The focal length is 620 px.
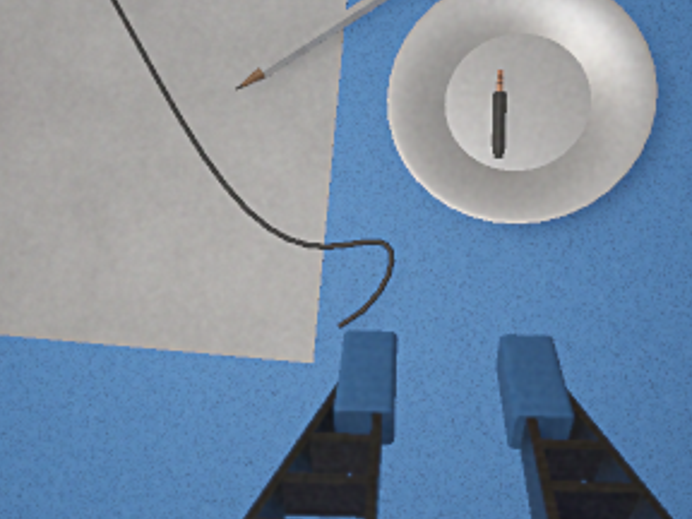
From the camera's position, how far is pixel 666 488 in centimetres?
30.3

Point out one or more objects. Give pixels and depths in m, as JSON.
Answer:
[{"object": "plug", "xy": [498, 118], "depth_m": 0.338}, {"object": "pencil", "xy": [337, 22], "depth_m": 0.372}, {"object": "plate", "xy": [549, 85], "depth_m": 0.341}]

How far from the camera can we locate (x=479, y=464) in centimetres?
32.8

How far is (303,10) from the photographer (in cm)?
38.8

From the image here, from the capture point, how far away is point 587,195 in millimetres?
318

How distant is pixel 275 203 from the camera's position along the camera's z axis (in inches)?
14.80

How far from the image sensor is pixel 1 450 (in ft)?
1.308

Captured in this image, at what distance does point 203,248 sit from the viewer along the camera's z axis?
15.09 inches

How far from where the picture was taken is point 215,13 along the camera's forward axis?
0.403 metres

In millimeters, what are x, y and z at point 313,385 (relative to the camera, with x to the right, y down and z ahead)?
(-18, 72, 356)

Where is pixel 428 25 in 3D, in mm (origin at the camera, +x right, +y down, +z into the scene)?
(49, -135, 353)
